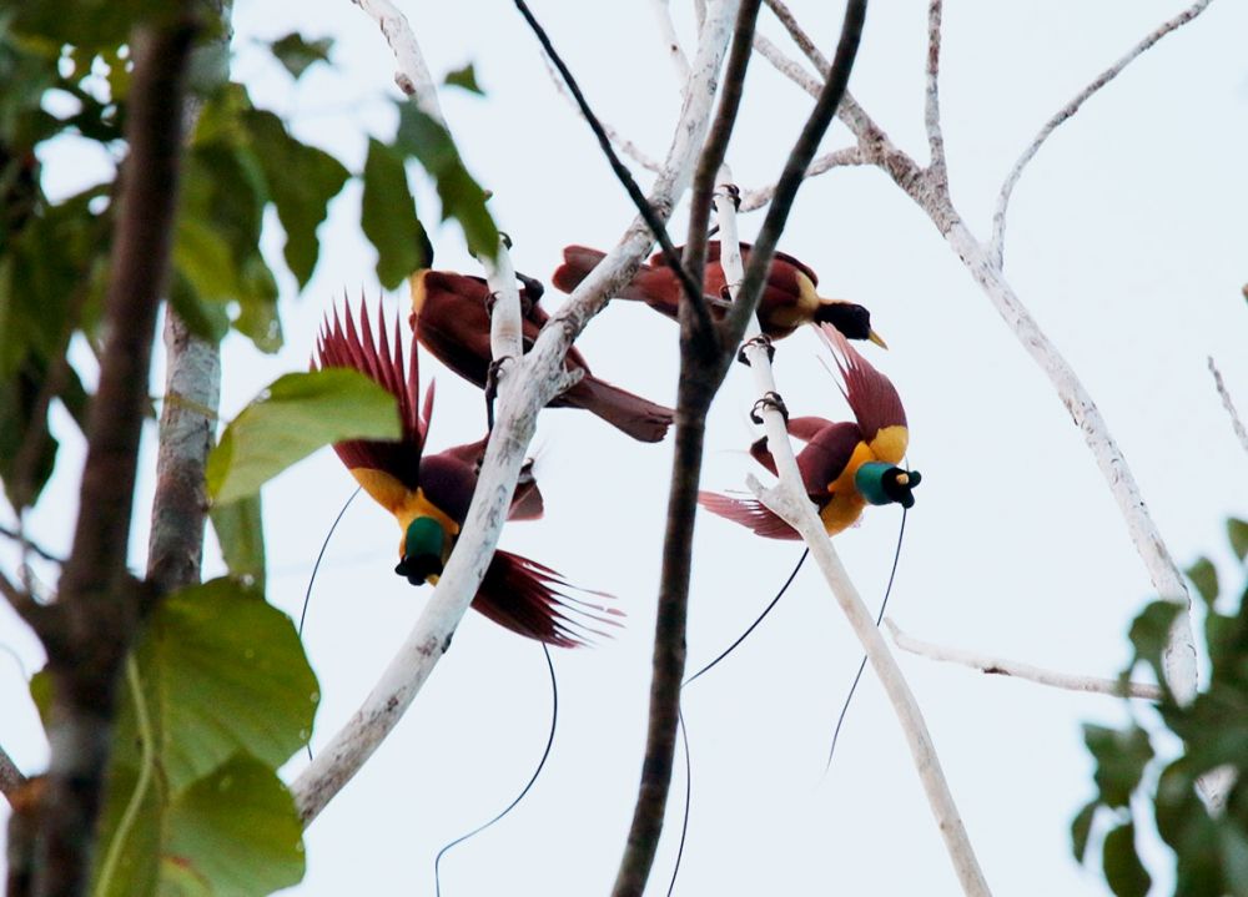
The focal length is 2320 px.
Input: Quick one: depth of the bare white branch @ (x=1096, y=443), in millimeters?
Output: 2561 mm
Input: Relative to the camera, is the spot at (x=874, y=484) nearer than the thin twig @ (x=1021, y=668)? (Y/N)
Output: N
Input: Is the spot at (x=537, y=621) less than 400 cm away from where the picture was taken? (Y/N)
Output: Y
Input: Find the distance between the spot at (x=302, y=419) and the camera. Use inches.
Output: 58.4 in
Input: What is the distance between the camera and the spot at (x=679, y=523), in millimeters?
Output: 1516 mm
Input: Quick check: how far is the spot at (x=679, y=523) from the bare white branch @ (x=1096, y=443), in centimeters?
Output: 115.4 cm
